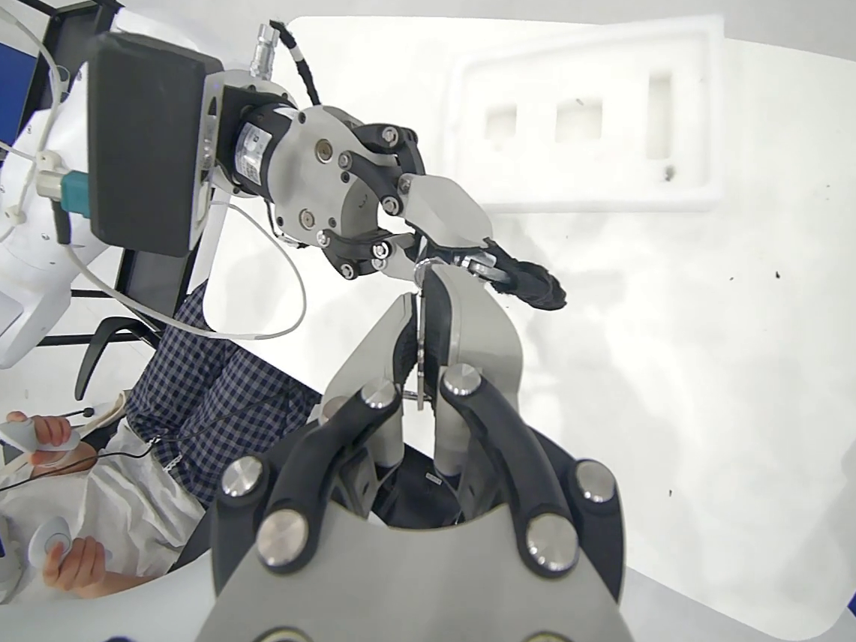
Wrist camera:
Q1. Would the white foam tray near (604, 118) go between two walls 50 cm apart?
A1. Yes

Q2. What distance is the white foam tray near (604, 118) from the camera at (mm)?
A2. 399 mm

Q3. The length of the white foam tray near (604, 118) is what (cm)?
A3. 31.3 cm

